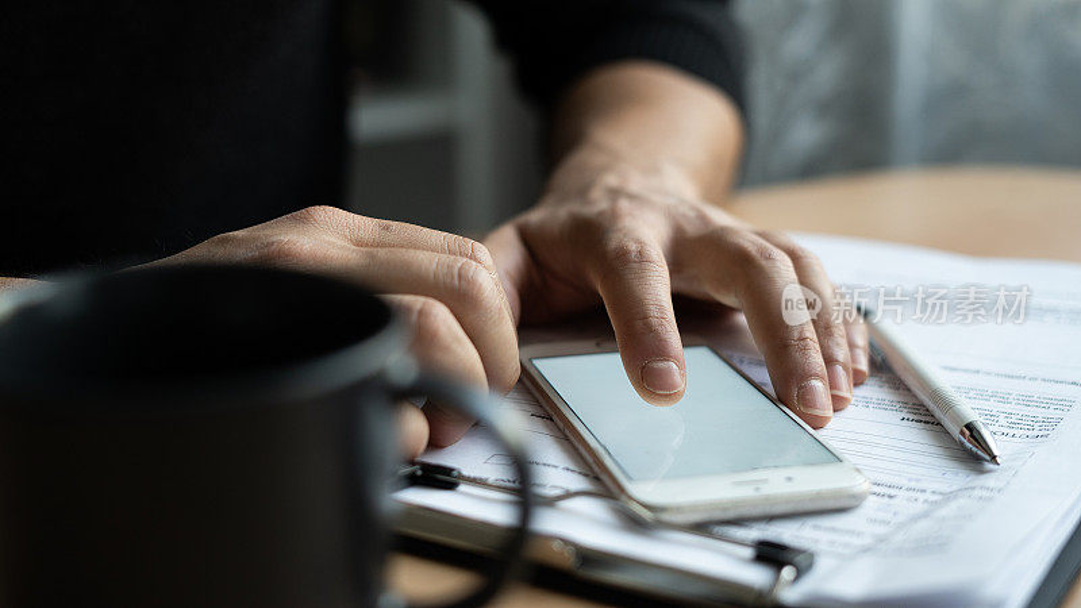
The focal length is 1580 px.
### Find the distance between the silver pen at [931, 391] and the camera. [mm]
511 mm.

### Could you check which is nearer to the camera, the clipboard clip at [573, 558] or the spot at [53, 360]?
The spot at [53, 360].

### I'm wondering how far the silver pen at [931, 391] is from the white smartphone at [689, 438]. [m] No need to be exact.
0.09 m.

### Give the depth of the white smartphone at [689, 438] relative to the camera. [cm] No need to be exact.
47 cm.

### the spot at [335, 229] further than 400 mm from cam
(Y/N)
Y.

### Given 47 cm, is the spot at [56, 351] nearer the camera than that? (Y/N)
Y.

